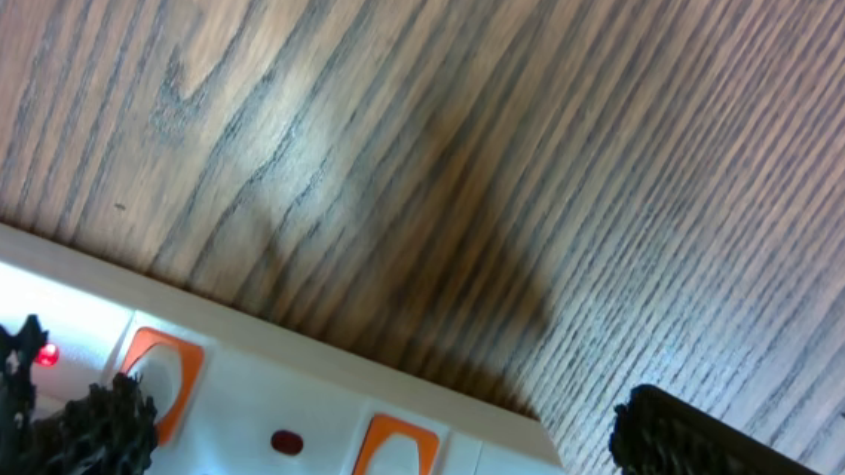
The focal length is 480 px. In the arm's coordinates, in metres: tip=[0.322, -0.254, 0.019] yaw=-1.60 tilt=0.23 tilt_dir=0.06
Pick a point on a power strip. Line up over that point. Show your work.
Power strip: pixel (297, 420)
Going straight down, the gripper lands at: (395, 353)
Error right in the picture ~ -0.021 m
Error up in the picture ~ -0.008 m
Picture right, in the arm's axes = (cos(yaw), sin(yaw)) = (cos(-1.60), sin(-1.60)) = (-0.029, -1.000)
Picture up, in the arm's axes = (-sin(yaw), cos(yaw)) = (1.000, -0.029)
Move = error right * picture right + error up * picture up = -0.021 * (-0.029, -1.000) + (-0.008) * (1.000, -0.029) = (-0.007, 0.021) m
Goal = tip + move = (0.322, -0.254) + (-0.007, 0.021) = (0.315, -0.233) m
Distance to move = sqrt((-0.007)**2 + 0.021**2) = 0.022 m
Lined up already (within 0.02 m)? 0.022 >= 0.02, so no
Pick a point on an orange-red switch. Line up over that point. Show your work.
Orange-red switch: pixel (155, 346)
Going straight down, the gripper lands at: (395, 353)
Error right in the picture ~ -0.051 m
Error up in the picture ~ 0.008 m
Picture right, in the arm's axes = (cos(yaw), sin(yaw)) = (cos(-1.60), sin(-1.60)) = (-0.029, -1.000)
Picture up, in the arm's axes = (-sin(yaw), cos(yaw)) = (1.000, -0.029)
Move = error right * picture right + error up * picture up = -0.051 * (-0.029, -1.000) + 0.008 * (1.000, -0.029) = (0.009, 0.051) m
Goal = tip + move = (0.322, -0.254) + (0.009, 0.051) = (0.331, -0.203) m
Distance to move = sqrt(0.009**2 + 0.051**2) = 0.052 m
Lined up already (within 0.02 m)? 0.052 >= 0.02, so no
